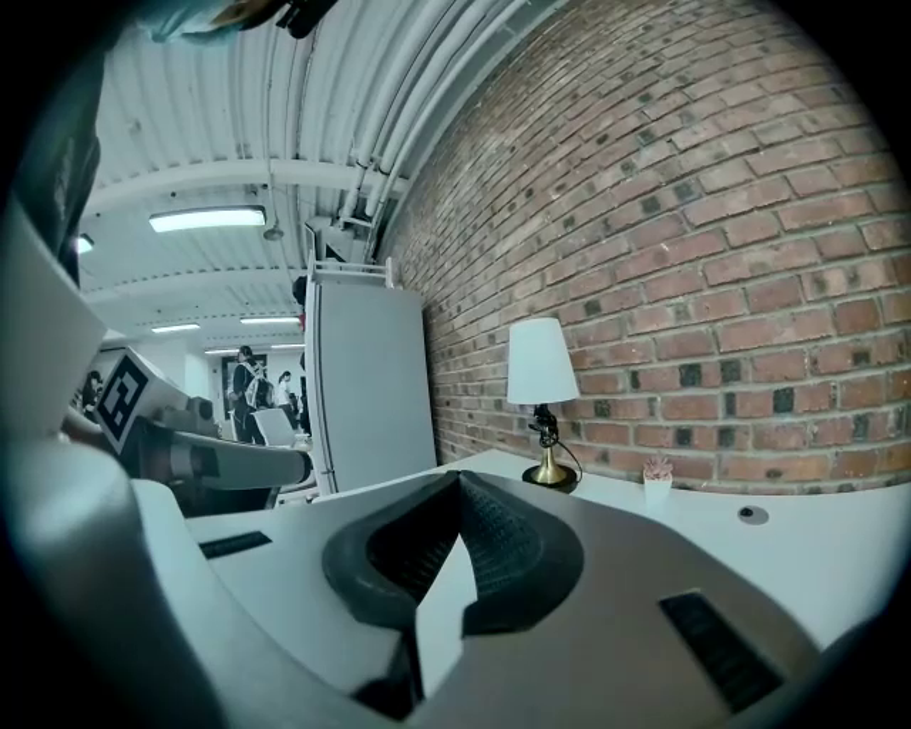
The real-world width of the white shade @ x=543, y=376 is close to 12.8 cm.
